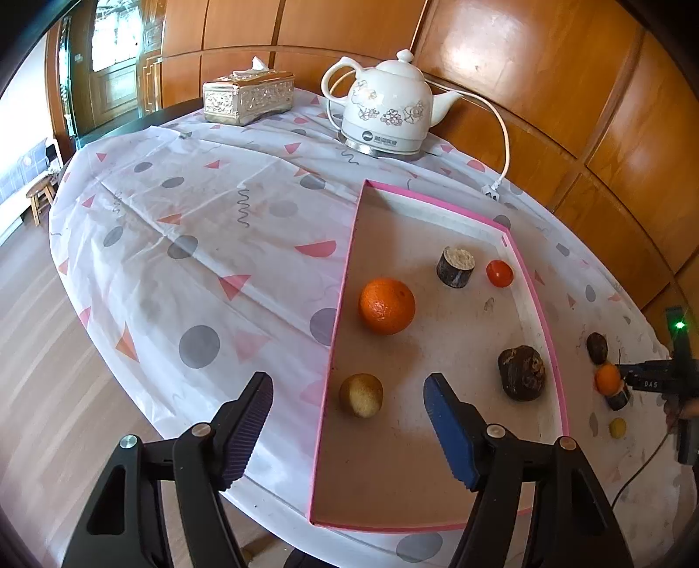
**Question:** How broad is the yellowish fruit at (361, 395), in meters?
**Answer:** 0.025 meters

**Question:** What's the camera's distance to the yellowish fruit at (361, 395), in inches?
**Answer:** 5.4 inches

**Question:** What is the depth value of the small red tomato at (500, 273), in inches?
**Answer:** 9.5 inches

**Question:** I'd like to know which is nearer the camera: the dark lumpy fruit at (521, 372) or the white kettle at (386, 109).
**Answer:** The dark lumpy fruit

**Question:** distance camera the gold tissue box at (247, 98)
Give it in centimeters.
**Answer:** 36.4 centimeters

